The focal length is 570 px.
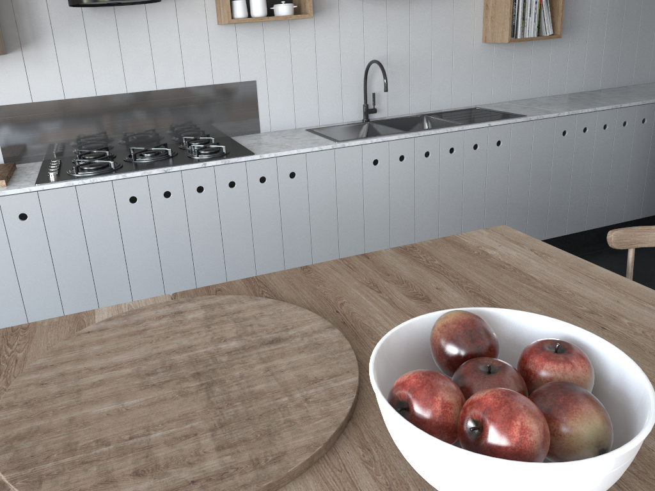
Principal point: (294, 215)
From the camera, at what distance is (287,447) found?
2.55 feet

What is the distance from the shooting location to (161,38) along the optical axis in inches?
116

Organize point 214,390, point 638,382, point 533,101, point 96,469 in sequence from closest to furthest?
1. point 638,382
2. point 96,469
3. point 214,390
4. point 533,101

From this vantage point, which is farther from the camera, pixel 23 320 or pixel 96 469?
pixel 23 320

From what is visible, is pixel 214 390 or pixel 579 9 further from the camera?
pixel 579 9

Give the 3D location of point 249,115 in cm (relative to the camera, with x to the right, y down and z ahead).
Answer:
(-26, -57, 320)

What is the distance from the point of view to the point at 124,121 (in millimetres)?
2983

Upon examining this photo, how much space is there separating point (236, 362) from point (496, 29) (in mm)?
3115

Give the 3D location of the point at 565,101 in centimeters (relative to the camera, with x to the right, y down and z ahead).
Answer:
(173, -73, 361)

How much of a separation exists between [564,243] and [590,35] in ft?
4.83

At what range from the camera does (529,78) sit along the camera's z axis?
3781 millimetres

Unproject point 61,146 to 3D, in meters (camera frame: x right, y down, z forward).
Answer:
(-1.20, -0.36, 2.92)

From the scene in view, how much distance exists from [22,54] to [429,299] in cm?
243

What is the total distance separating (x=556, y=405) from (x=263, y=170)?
86.2 inches

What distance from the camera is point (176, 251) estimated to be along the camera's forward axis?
2.69 m

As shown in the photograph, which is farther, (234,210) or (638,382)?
(234,210)

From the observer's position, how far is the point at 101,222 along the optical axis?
8.30 ft

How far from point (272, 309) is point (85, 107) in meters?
2.15

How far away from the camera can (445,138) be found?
3016 mm

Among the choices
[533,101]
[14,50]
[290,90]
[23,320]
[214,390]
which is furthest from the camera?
[533,101]

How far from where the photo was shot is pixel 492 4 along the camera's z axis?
343cm

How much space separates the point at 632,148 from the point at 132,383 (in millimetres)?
3545

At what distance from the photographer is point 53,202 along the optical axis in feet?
8.00
